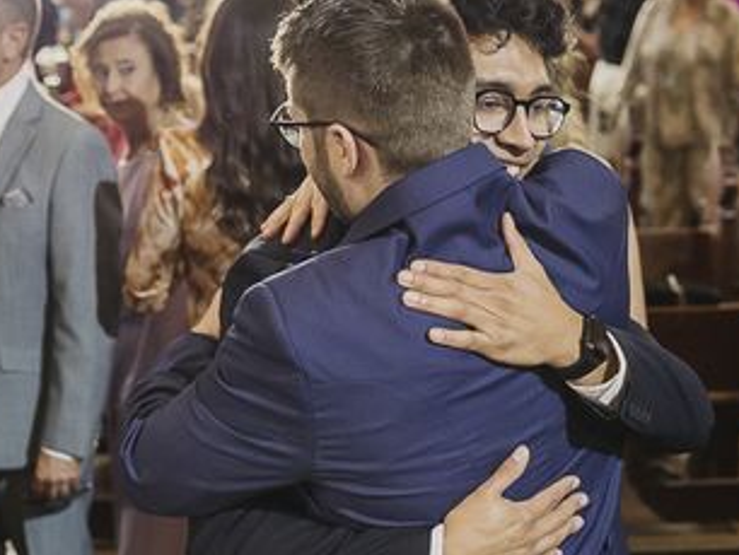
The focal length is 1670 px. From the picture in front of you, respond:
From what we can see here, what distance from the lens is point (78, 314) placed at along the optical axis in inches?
118

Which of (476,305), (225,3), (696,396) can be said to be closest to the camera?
(476,305)

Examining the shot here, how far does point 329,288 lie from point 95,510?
264 cm

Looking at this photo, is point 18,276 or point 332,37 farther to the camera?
point 18,276

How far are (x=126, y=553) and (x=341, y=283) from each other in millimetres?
1857

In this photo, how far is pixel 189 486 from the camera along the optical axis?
1652mm

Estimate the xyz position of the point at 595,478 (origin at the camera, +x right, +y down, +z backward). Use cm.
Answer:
(25, 22, -183)

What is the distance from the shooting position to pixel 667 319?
13.1ft

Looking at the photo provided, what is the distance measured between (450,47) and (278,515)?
1.65 ft

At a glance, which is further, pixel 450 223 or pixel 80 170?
pixel 80 170

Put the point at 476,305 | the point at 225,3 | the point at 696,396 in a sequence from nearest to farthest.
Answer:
the point at 476,305 → the point at 696,396 → the point at 225,3

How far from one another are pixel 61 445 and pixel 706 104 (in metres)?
4.59

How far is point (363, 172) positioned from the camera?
1656 millimetres

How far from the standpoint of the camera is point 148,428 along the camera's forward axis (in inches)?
66.7

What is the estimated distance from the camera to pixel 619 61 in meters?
9.02

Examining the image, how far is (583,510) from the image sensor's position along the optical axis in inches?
70.9

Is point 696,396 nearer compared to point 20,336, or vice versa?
point 696,396

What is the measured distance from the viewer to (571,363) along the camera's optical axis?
5.50 ft

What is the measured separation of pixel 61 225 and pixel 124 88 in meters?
0.62

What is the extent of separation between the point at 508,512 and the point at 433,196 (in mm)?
317

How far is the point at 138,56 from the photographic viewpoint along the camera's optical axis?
353cm

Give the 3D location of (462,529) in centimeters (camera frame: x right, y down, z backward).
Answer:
(9, 25, -162)

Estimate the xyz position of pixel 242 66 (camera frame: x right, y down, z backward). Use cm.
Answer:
(-22, -36, -289)
